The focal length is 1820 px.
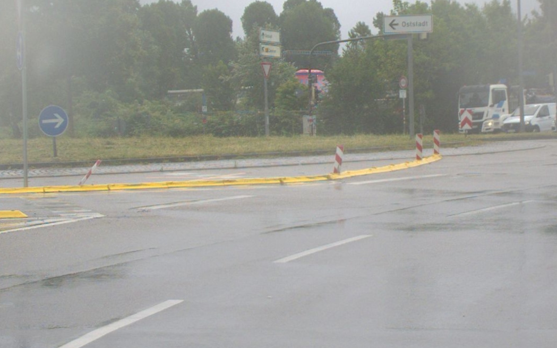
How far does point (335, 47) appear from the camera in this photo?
45.6m

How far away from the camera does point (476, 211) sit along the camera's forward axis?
45.4m

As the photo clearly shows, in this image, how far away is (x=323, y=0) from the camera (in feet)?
149

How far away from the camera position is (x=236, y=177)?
31.2 m

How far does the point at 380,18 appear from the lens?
4567 centimetres

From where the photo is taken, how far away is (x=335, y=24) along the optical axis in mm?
45709

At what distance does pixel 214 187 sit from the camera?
2825 cm

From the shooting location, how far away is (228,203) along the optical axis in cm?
2434

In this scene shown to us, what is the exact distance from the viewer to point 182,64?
35.4 metres
